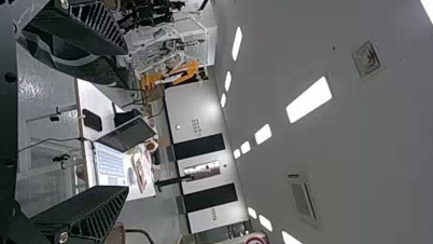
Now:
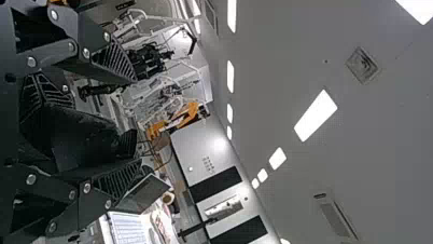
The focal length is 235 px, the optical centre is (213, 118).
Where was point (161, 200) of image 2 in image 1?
[144, 146]
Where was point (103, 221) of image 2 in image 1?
[88, 150]
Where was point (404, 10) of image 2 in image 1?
[425, 12]
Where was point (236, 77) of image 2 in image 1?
[242, 45]
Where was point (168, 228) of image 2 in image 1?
[147, 172]
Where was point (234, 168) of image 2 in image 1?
[220, 135]
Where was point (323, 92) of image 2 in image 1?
[323, 78]
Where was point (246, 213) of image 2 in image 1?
[222, 178]
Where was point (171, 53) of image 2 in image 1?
[182, 4]
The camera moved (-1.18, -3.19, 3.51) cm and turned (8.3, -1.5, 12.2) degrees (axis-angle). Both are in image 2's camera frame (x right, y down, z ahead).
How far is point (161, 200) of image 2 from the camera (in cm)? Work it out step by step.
Match in image 1: (144, 146)
Lens distortion: small
Corrected for the turn = (144, 146) rotated by (-8.3, 1.5, -12.2) degrees = (160, 195)
Shift in y = 195 - 200 = -5 px, too small to triangulate
Depth by eye: about 182.2 cm
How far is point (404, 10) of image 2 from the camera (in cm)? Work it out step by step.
Match in image 1: (425, 12)
Lens distortion: small
Corrected for the turn = (425, 12) rotated by (-8.3, 1.5, -12.2) degrees = (399, 8)
Shift in x = 399 - 404 = -5 px, too small to triangulate
Depth by eye: about 151.9 cm
